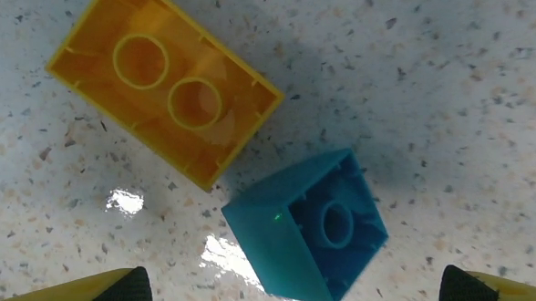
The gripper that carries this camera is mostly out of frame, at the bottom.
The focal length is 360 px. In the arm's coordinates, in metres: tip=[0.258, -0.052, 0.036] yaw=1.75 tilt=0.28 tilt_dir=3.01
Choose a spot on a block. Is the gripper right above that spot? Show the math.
Block: pixel (137, 57)
Going straight down, the gripper lands at: (296, 287)
Offset right in the picture ≈ -0.039 m
Offset up in the picture ≈ 0.059 m
Picture right, in the arm's axes = (cos(yaw), sin(yaw)) = (cos(1.75), sin(1.75)) = (-0.178, 0.984)
Picture up, in the arm's axes = (-sin(yaw), cos(yaw)) = (-0.984, -0.178)
Move = offset right × picture right + offset up × picture up = -0.039 × (-0.178, 0.984) + 0.059 × (-0.984, -0.178) = (-0.051, -0.049) m
New position = tip + move = (0.258, -0.052) + (-0.051, -0.049) = (0.207, -0.101) m
Distance to move = √((-0.051)² + (-0.049)²) = 0.071 m
Lined up (within 0.02 m)? 0.071 ≥ 0.02, so no
